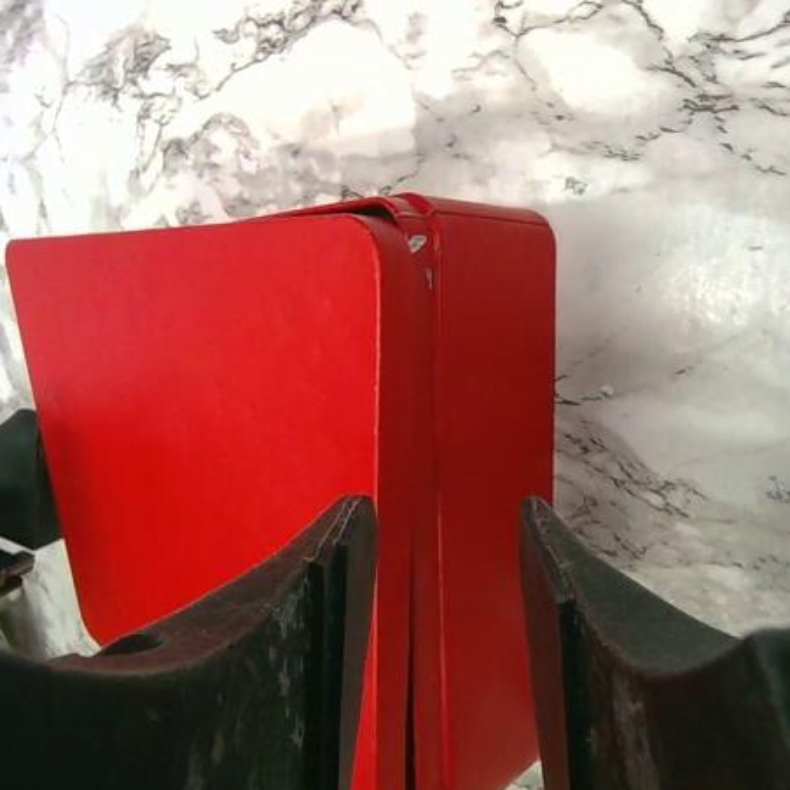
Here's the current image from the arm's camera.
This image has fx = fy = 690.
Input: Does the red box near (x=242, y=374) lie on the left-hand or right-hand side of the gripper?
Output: Left.
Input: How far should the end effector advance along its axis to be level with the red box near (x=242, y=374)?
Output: 0.062 metres.
